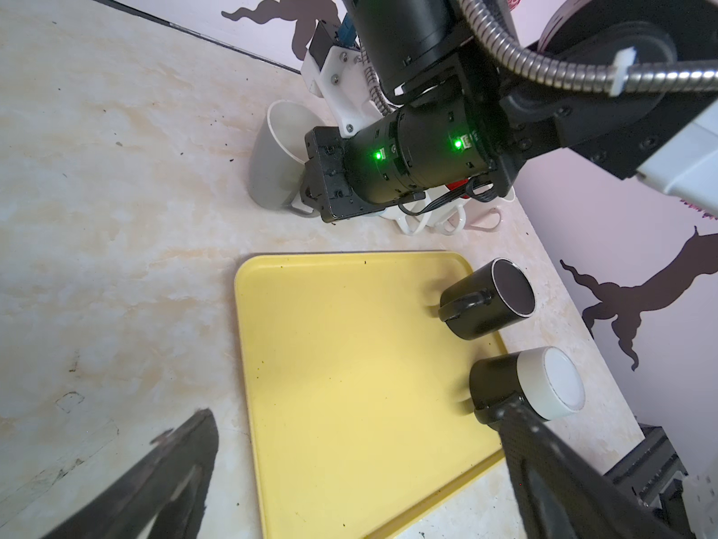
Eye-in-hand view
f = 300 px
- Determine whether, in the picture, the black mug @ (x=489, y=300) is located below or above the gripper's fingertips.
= above
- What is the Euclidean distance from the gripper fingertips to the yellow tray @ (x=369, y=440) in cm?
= 24.6
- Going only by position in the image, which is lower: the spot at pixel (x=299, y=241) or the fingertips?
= the fingertips
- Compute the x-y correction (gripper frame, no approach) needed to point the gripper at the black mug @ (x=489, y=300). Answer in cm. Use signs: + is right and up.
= 16.5, -12.4
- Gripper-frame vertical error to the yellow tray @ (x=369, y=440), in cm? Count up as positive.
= -20.7
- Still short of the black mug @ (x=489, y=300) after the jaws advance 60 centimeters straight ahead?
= no
